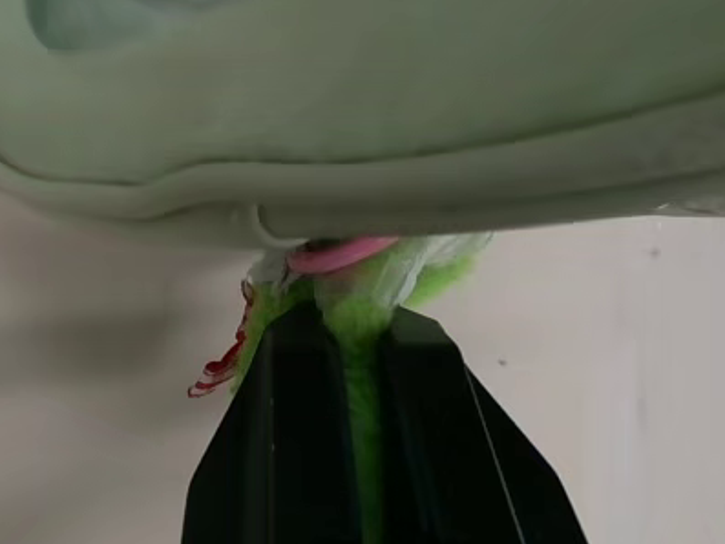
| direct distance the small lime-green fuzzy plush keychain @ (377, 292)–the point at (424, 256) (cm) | 1 |
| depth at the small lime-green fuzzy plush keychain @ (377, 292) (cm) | 8 |
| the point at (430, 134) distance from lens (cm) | 7 |
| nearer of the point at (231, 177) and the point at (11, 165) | point at (231, 177) |
